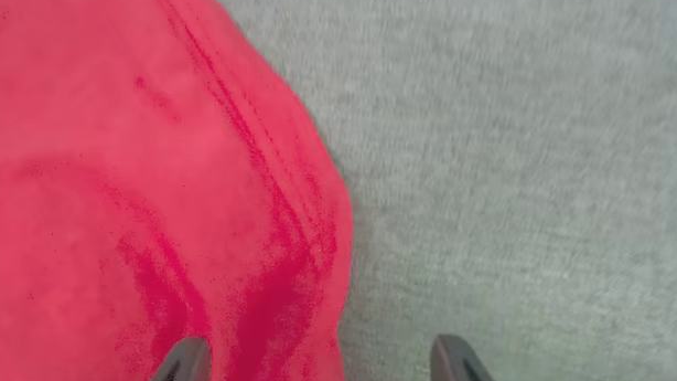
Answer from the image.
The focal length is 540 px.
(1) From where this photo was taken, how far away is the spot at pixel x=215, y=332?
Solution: 12.7 cm
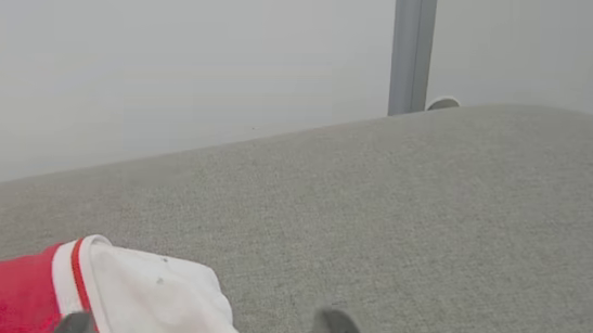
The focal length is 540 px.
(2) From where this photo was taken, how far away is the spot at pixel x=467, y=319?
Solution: 27.4 cm
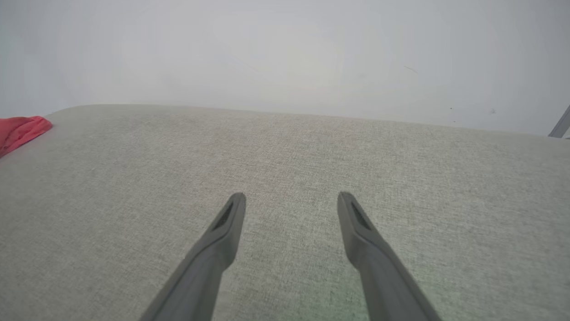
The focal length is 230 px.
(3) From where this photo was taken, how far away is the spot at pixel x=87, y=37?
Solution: 52.3 cm
